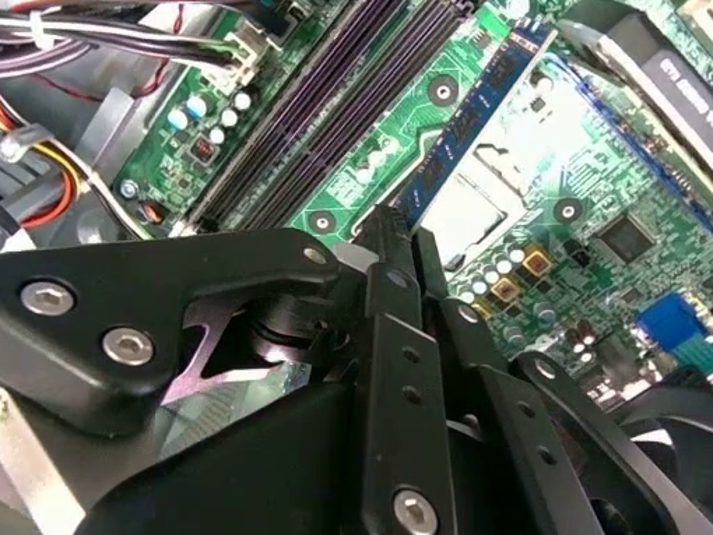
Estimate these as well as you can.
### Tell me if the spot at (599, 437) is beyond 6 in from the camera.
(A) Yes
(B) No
(B)

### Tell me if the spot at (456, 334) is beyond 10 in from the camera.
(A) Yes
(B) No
(B)

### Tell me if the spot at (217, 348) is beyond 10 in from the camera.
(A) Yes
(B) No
(B)

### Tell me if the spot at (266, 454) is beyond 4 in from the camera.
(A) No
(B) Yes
(A)

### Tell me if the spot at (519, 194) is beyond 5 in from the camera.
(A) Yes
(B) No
(A)

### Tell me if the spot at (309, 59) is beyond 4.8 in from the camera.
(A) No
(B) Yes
(B)

